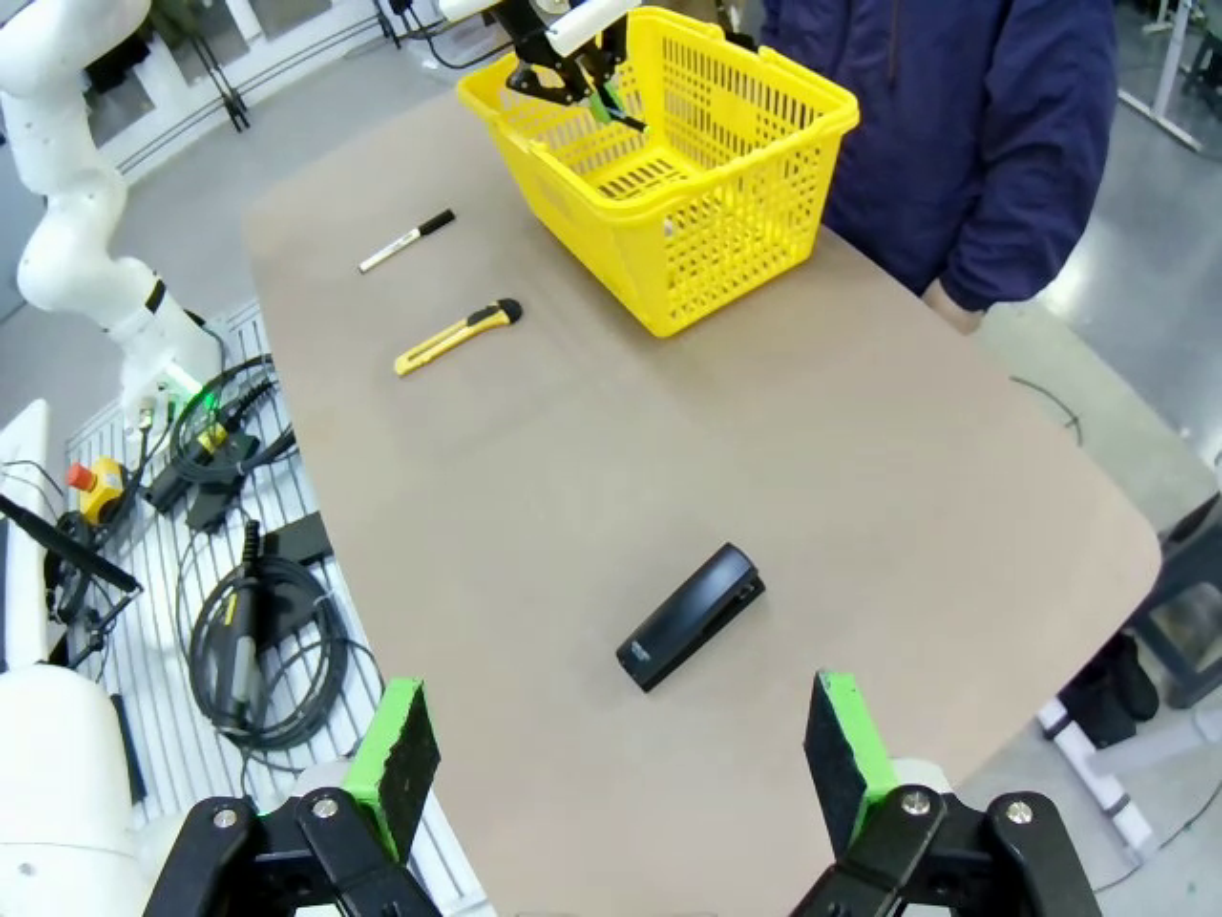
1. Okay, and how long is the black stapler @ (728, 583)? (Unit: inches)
4.4 inches
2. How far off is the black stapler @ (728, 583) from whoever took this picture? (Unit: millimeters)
459 millimeters
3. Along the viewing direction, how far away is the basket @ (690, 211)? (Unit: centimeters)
51.0 centimeters
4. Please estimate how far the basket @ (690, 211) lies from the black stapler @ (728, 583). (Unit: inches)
11.1 inches
